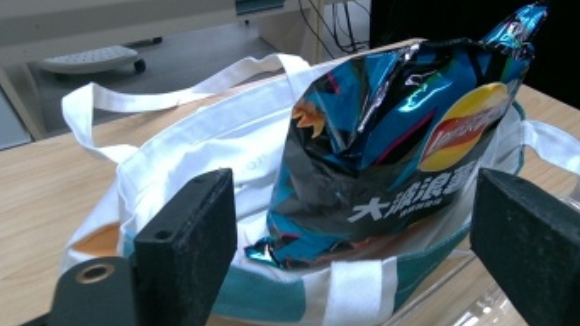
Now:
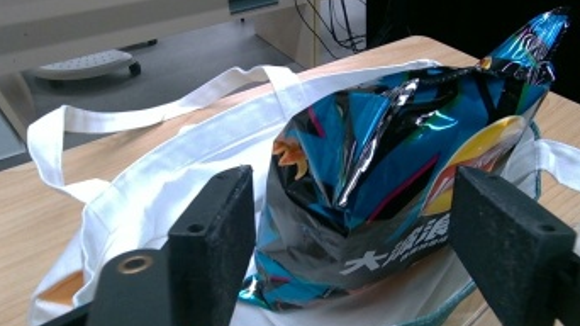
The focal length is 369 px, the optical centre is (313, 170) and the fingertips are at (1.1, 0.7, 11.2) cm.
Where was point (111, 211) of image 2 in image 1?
[139, 172]
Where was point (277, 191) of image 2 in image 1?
[295, 150]
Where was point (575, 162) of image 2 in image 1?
[555, 140]
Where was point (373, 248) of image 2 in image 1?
[378, 195]
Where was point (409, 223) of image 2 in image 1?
[408, 174]
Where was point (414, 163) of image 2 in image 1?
[416, 115]
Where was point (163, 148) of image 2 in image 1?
[184, 122]
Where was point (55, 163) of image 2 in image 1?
[86, 132]
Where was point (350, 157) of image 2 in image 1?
[364, 105]
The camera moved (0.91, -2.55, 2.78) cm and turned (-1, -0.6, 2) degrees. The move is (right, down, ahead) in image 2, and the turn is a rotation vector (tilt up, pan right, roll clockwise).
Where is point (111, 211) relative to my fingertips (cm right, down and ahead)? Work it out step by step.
Same point in image 1: (139, 172)
Lens distortion: small
With the camera's turn undone = (139, 172) rotated by (1, 0.6, -2) degrees = (144, 172)
Parallax in y = 172 − 211 = -39 px
Pixels from centre = 172 − 170 = 2 px
Depth = (focal length × move down − pixels from centre × move ahead) / parallax = (369 × (-2.55) − 2 × 2.78) / (-39) = (-940.95 − 5.56) / (-39) = -946.51 / (-39) = 24.3 cm
Right of the camera ≈ -13.5 cm
Down from the camera ≈ 2.7 cm
From the fingertips = (right, down, depth) − fingertips = (-13.5, 2.7, 24.3) − (1.1, 0.7, 11.2) = (-14.6, 2.0, 13.1) cm
Between the fingers? no
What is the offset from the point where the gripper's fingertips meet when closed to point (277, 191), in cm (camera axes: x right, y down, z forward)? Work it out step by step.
Same point in image 1: (295, 150)
Lens distortion: small
With the camera's turn undone = (295, 150) rotated by (1, 0.6, -2) degrees = (298, 144)
Parallax in y = 144 − 191 = -47 px
Pixels from centre = 144 − 170 = -26 px
Depth = (focal length × move down − pixels from centre × move ahead) / parallax = (369 × (-2.55) − (-26) × 2.78) / (-47) = (-940.95 − (-72.28)) / (-47) = -868.67 / (-47) = 18.5 cm
Right of the camera = (x − centre x) × depth / focal length = (277 − 313) × 18.5 / 369 = -1.8 cm
Down from the camera = (y − centre y) × depth / focal length = (191 − 170) × 18.5 / 369 = 1.1 cm
From the fingertips = (right, down, depth) − fingertips = (-1.8, 1.1, 18.5) − (1.1, 0.7, 11.2) = (-2.9, 0.4, 7.3) cm
Between the fingers? no
